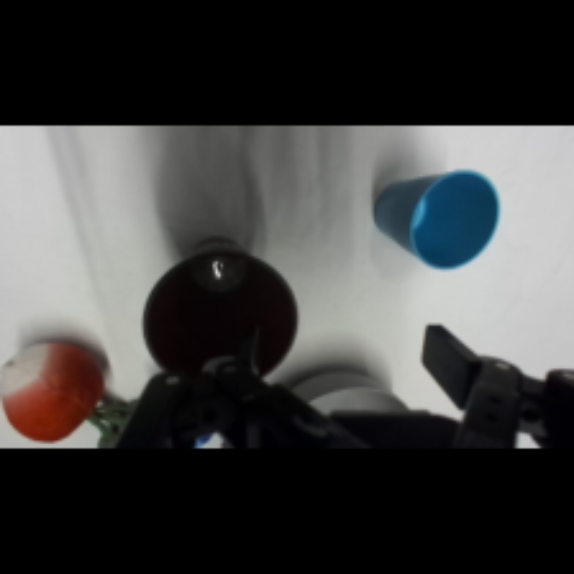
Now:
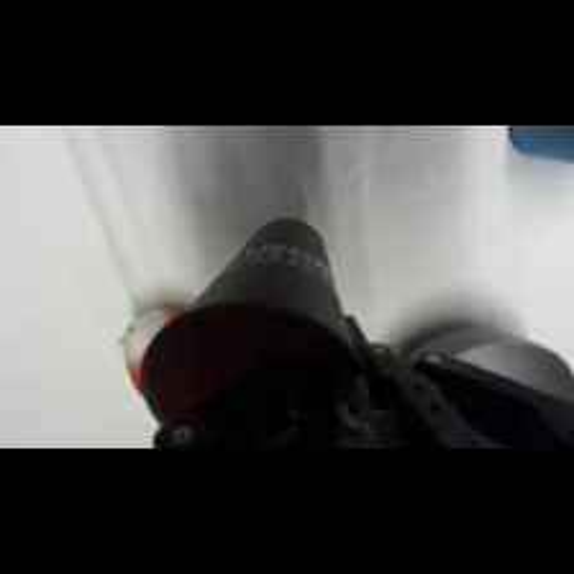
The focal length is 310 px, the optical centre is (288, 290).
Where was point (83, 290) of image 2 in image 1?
out of view
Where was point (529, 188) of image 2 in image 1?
[390, 258]
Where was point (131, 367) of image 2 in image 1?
[6, 402]
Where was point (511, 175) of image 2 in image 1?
[376, 246]
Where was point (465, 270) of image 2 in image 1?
[340, 319]
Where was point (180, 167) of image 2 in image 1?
[78, 213]
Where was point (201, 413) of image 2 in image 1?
on the gripper
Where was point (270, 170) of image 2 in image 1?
[167, 224]
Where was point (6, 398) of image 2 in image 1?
out of view
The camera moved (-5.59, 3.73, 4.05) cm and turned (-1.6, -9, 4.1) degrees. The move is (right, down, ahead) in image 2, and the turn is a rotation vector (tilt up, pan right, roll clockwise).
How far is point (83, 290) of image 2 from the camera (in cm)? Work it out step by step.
Match in image 1: out of view, so can't triangulate
Estimated depth ≈ 28.3 cm
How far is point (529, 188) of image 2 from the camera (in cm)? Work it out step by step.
Match in image 1: (390, 258)
Lens distortion: small
With the camera's turn undone = (390, 258) rotated by (1.6, 9, -4.1) degrees = (445, 237)
Shift in x = 445 − 529 = -84 px
Pixels from centre = 445 − 288 = 157 px
Depth = (focal length × move right − pixels from centre × move ahead) / shift = (310 × (-5.59) − 157 × 4.05) / (-84) = (-1732.9 − 635.85) / (-84) = -2368.75 / (-84) = 28.2 cm
